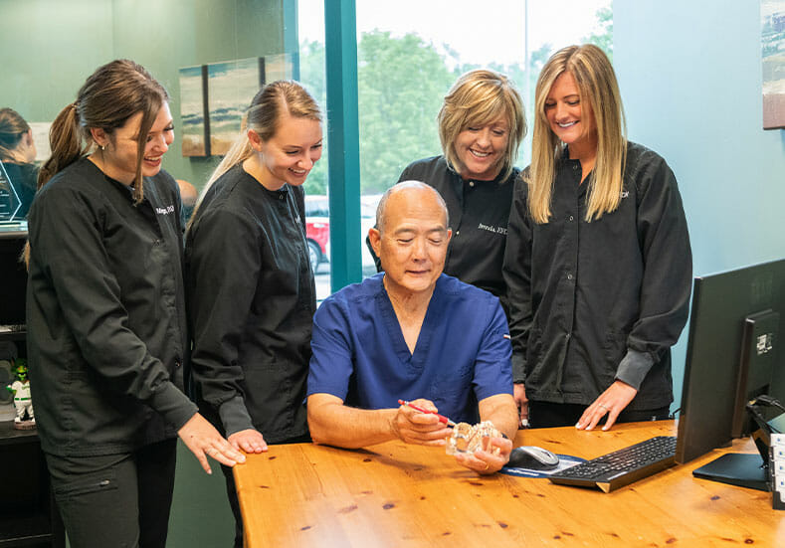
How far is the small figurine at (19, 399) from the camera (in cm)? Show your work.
Endpoints: (15, 365), (24, 429)
Physical span ≈ 23.4 cm
Span in the image = √((24 − 15)² + (429 − 365)²) = 65 px
Focal length ≈ 800 px
Distance = focal length × physical span / span in the image = 800 × 23.4 / 65 = 288.0 cm
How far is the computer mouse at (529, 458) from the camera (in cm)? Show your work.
Endpoints: (509, 455), (559, 461)
Physical span ≈ 11.6 cm
Span in the image = √((559 − 509)² + (461 − 455)²) = 50 px
Distance = focal length × physical span / span in the image = 800 × 11.6 / 50 = 185.6 cm
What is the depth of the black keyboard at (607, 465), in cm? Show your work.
Endpoints: (552, 483), (676, 439)
Physical span ≈ 29.3 cm
Span in the image = √((676 − 552)² + (483 − 439)²) = 132 px
Distance = focal length × physical span / span in the image = 800 × 29.3 / 132 = 177.6 cm
